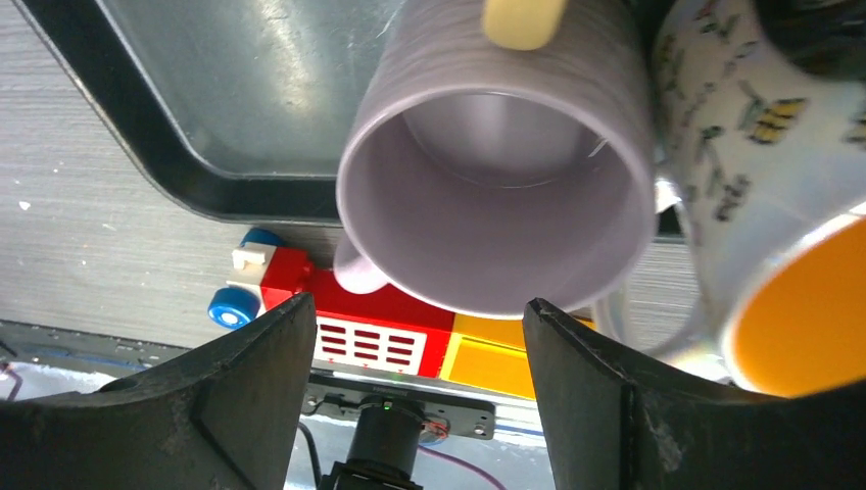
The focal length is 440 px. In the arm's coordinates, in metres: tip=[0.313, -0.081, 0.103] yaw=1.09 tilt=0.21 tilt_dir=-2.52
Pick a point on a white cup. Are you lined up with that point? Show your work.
White cup: pixel (494, 178)
Where the gripper would land: (428, 266)
Offset right in the picture: about 0.020 m
Offset up in the picture: about -0.011 m (as if seen from straight overhead; perspective puts the point's pixel above the landing spot)
Picture right, in the arm's axes = (cos(yaw), sin(yaw)) = (cos(1.09), sin(1.09)) = (0.462, 0.887)
Picture up, in the arm's axes = (-sin(yaw), cos(yaw)) = (-0.887, 0.462)
Move = offset right * picture right + offset up * picture up = 0.020 * (0.462, 0.887) + (-0.011) * (-0.887, 0.462) = (0.019, 0.013) m
Goal = tip + move = (0.313, -0.081) + (0.019, 0.013) = (0.332, -0.068) m
Distance to move = sqrt(0.019^2 + 0.013^2) = 0.023 m
Lined up (within 0.02 m)? 0.023 >= 0.02, so no
